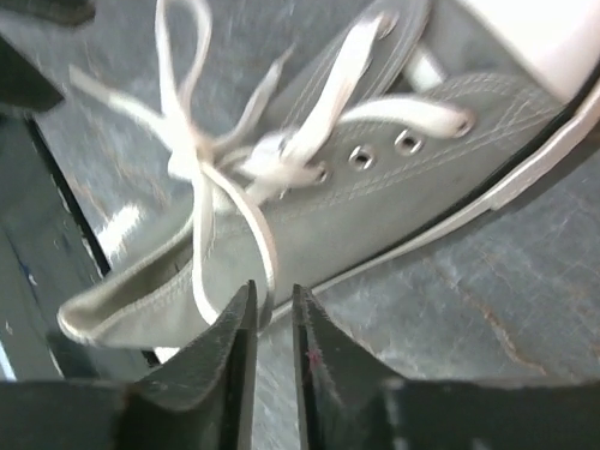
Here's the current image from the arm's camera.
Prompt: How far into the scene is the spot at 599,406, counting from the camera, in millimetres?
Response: Approximately 34 millimetres.

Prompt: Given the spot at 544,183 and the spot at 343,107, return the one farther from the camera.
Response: The spot at 544,183 is further.

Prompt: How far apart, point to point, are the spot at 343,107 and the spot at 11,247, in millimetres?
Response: The distance is about 287 millimetres.

